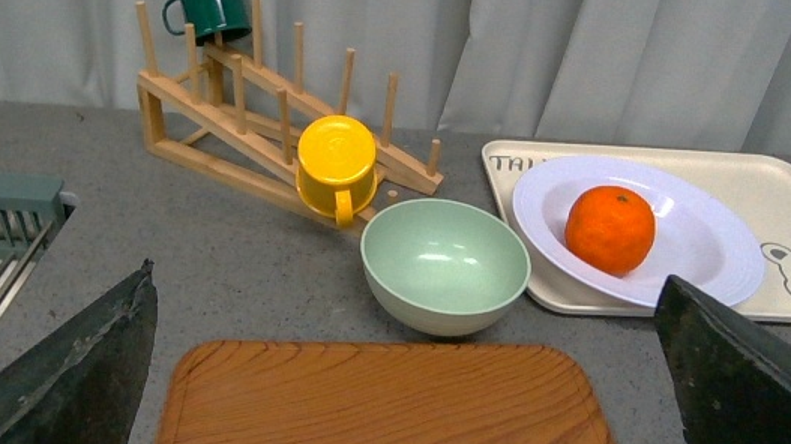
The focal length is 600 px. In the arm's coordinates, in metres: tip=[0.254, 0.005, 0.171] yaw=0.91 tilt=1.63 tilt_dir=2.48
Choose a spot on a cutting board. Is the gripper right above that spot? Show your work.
Cutting board: at (284, 437)
Spot straight below the gripper: below the image
Error right in the image: about -0.042 m
Error up in the image: about 0.190 m
Image right, in the arm's axes = (cos(yaw), sin(yaw)) = (cos(0.91), sin(0.91)) = (0.614, 0.790)
Image up, in the arm's axes = (-sin(yaw), cos(yaw)) = (-0.790, 0.614)
Move = error right * image right + error up * image up = -0.042 * (0.614, 0.790) + 0.190 * (-0.790, 0.614) = (-0.176, 0.083) m
New position = tip + move = (0.254, 0.005) + (-0.176, 0.083) = (0.078, 0.088) m
Length of the move = sqrt((-0.176)^2 + 0.083^2) = 0.195 m
Lined up (within 0.02 m)? 0.195 >= 0.02, so no
